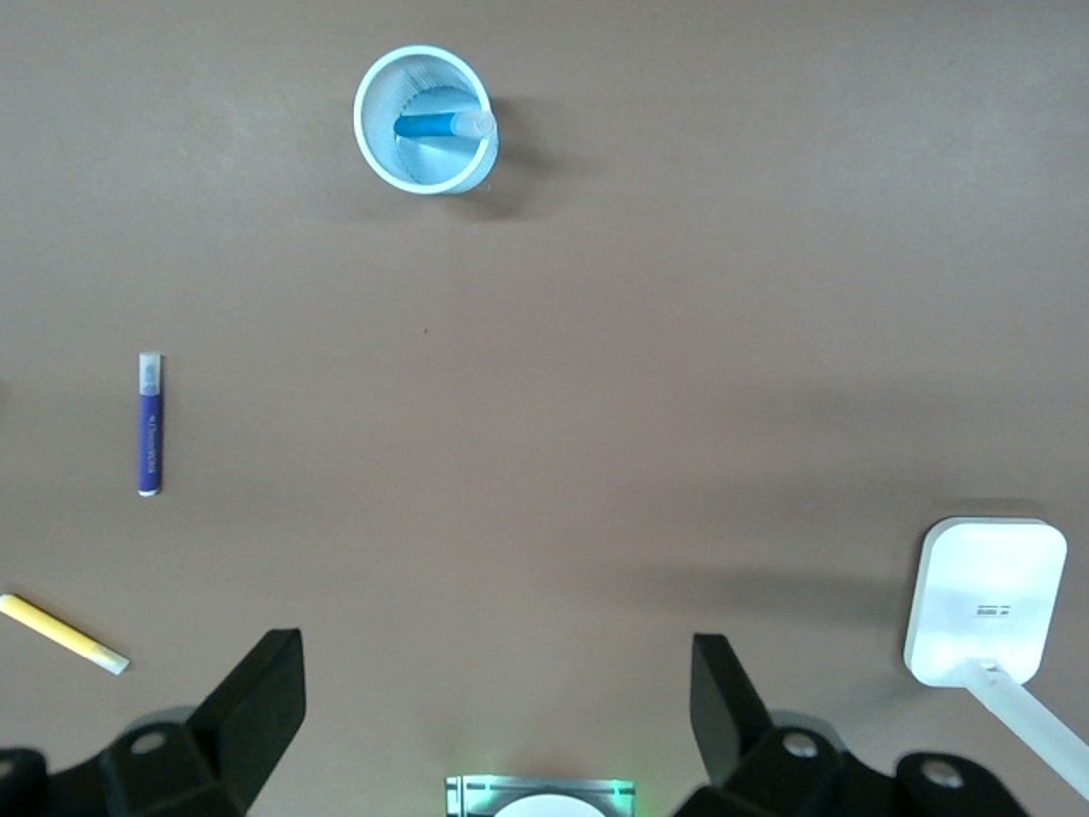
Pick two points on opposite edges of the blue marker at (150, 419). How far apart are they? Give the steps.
Real size ≈ 13.1 cm
Opposite edges: (149, 496), (151, 353)
Size in pixels = √((151 - 149)² + (496 - 353)²) = 143 px
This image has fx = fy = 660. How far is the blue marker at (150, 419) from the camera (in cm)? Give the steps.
Depth = focal length × real size / size in pixels = 660 × 13.1 / 143 = 60.5 cm
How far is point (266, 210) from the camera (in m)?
0.53
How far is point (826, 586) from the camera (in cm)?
60.7
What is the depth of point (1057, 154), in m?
0.51
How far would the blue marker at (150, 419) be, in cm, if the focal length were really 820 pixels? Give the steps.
Depth = focal length × real size / size in pixels = 820 × 13.1 / 143 = 75.1 cm
